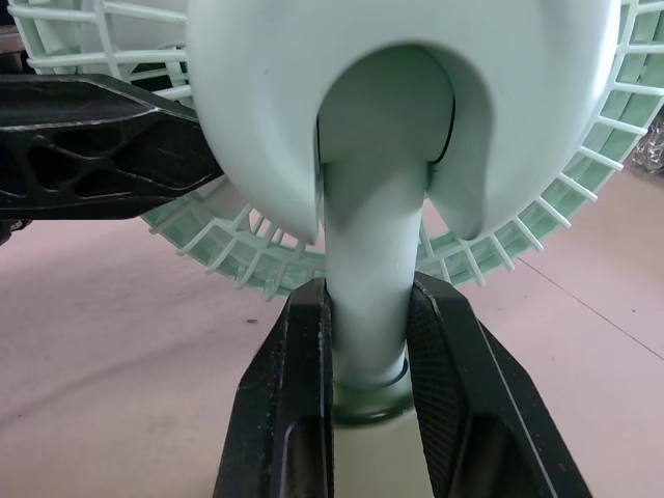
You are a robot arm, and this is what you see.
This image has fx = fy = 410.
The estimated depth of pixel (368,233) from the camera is 7 centimeters.
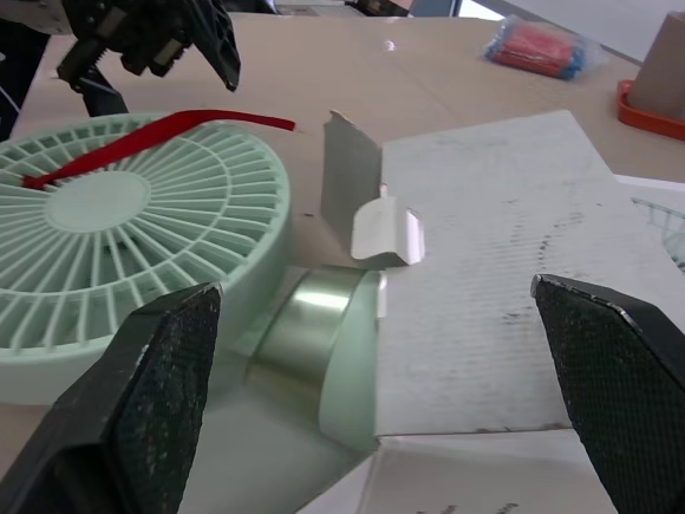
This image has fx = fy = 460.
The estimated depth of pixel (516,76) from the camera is 57 centimeters.
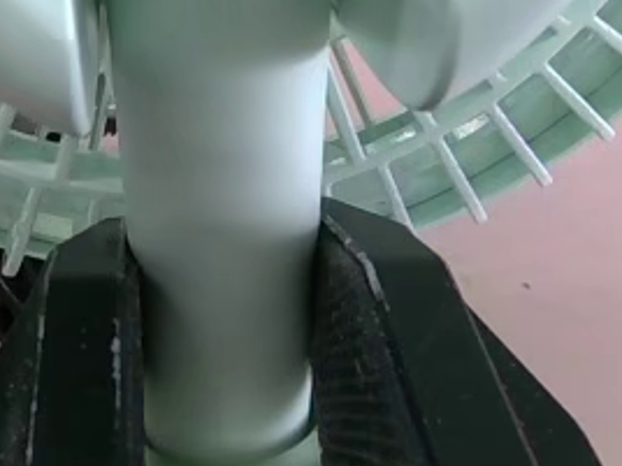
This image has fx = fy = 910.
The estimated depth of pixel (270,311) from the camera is 9 centimeters.
